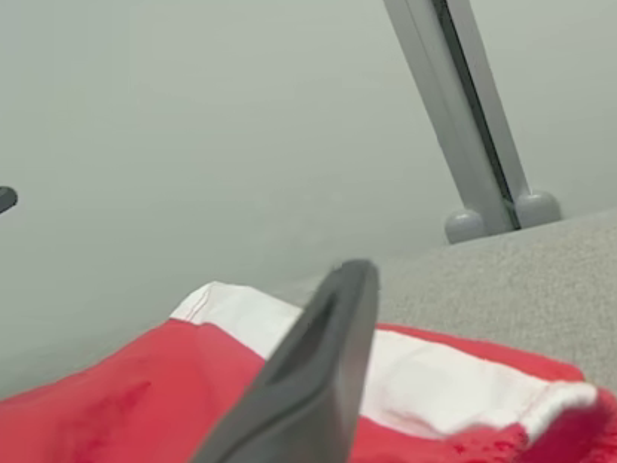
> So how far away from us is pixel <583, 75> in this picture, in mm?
571 mm
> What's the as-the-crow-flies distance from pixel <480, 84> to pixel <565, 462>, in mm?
485 mm
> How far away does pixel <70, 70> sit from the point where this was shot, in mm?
721 mm
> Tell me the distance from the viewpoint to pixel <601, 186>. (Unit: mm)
615 mm
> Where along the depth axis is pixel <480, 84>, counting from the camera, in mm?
606 mm
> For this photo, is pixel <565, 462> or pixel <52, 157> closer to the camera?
pixel <565, 462>
